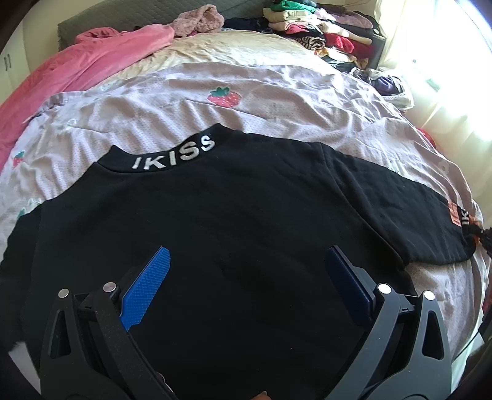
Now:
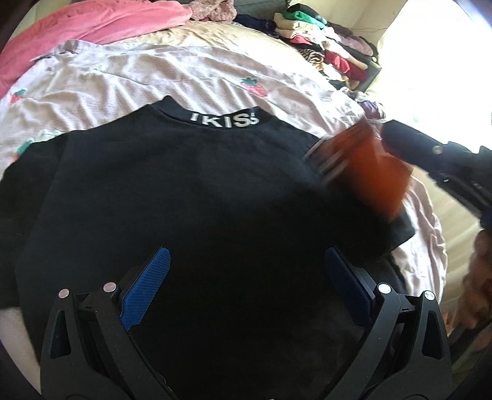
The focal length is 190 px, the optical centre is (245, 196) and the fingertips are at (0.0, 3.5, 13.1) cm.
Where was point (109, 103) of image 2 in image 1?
[74, 163]
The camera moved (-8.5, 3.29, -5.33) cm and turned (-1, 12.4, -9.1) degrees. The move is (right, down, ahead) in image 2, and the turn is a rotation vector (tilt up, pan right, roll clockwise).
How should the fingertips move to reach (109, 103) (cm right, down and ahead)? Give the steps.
Match in image 1: (74, 163)
Lens distortion: too large to triangulate
Estimated depth ≈ 18.0 cm
Right of the camera ≈ -18.0 cm
Down from the camera ≈ -12.3 cm
Offset = (right, down, depth) - fingertips = (-18.0, -12.3, 18.0) - (0.0, 3.5, 13.1) = (-18.0, -15.8, 4.9) cm
Between the fingers? no
